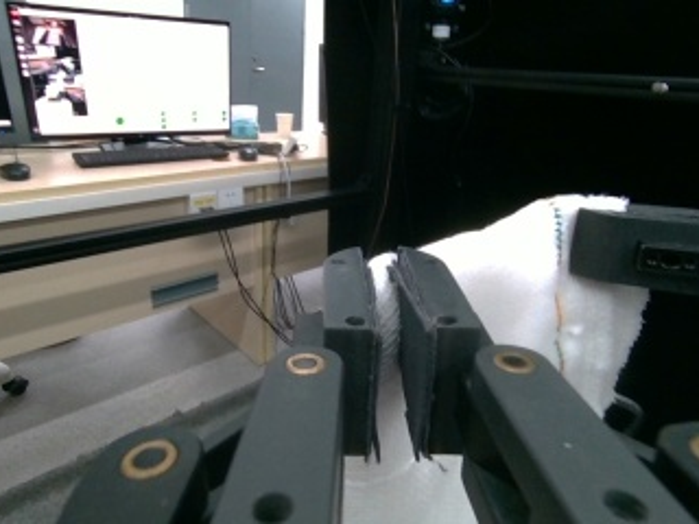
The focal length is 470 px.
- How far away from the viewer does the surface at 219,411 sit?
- 145.8 centimetres
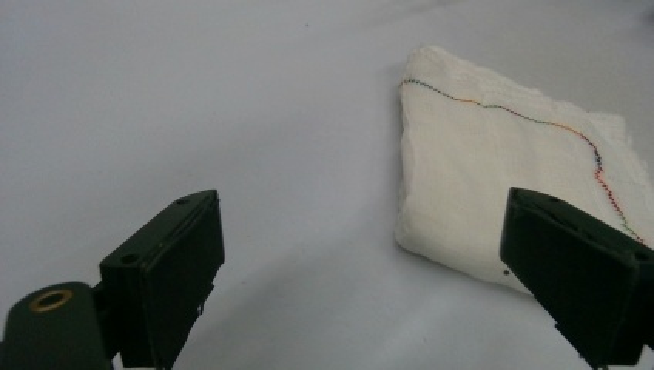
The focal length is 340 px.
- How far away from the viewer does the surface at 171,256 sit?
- 6.7 centimetres
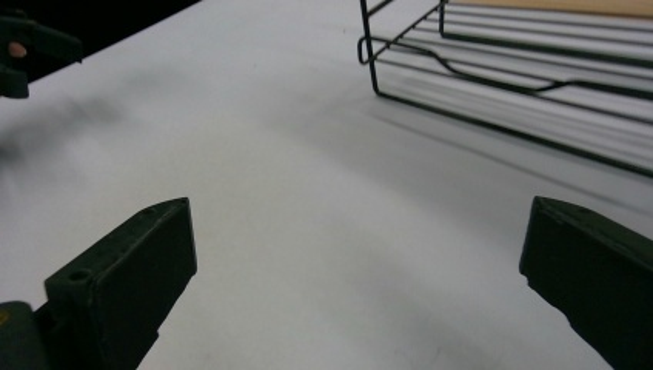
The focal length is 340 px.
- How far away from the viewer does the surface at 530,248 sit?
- 8.5 centimetres
